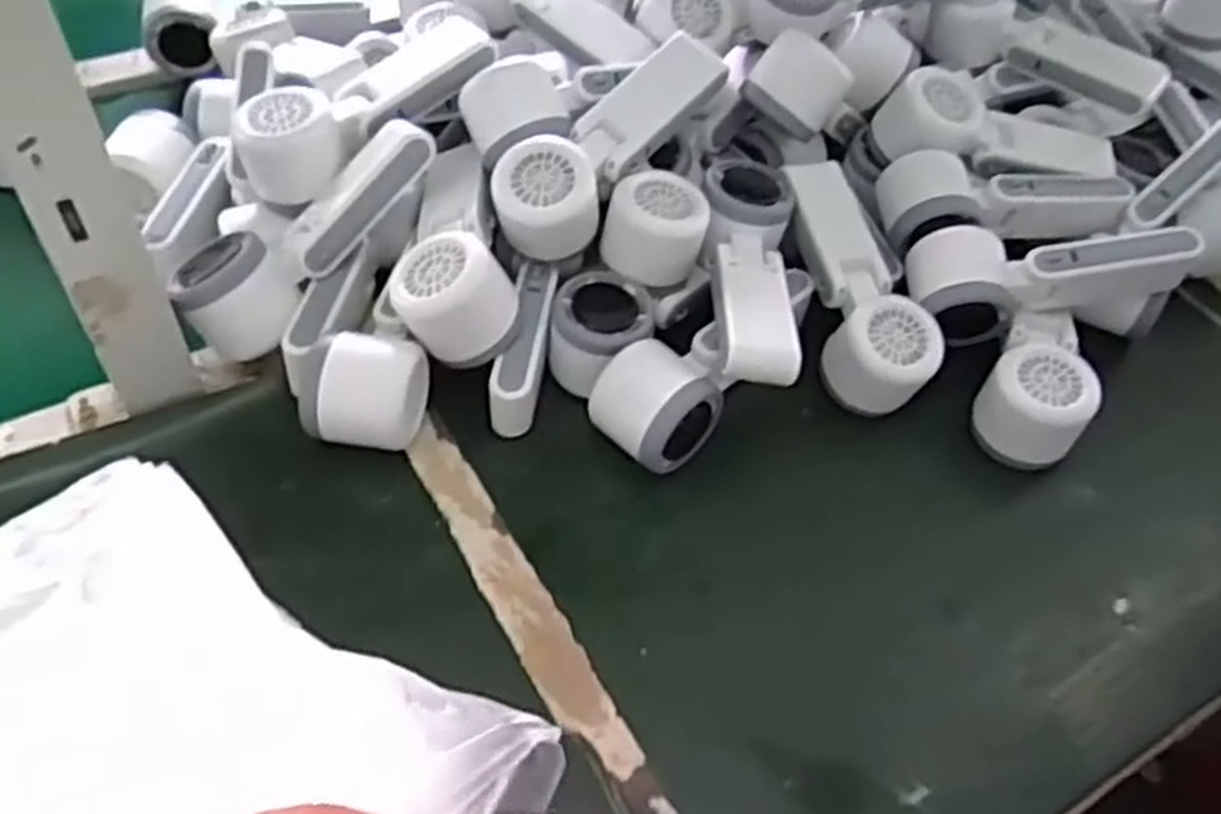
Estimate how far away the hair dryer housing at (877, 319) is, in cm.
60.7
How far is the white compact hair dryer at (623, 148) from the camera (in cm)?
58.7
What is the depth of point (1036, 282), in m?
0.58
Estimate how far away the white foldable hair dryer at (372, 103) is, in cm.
60.9
